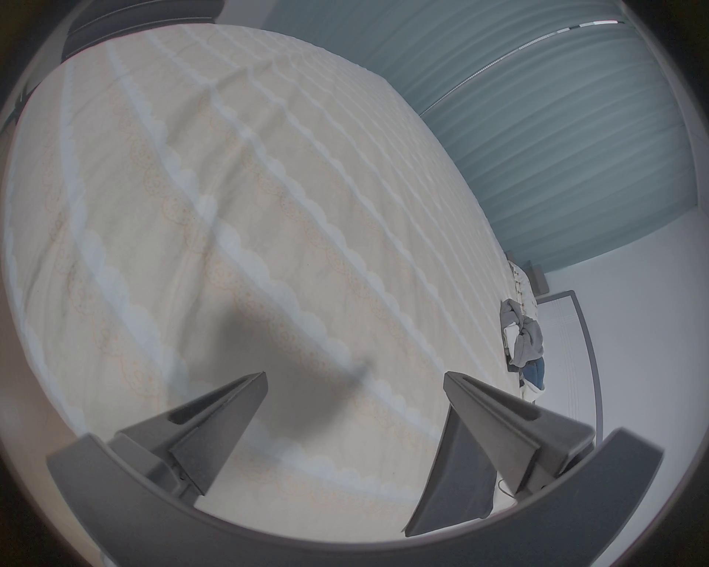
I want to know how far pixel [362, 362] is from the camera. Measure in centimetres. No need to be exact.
about 15 cm

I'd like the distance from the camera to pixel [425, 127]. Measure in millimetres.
about 799 mm

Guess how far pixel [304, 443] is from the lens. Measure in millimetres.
about 101 mm

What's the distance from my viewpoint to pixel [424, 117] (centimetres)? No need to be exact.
about 101 cm

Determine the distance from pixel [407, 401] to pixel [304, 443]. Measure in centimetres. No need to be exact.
about 11 cm

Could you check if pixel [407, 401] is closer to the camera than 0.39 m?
yes

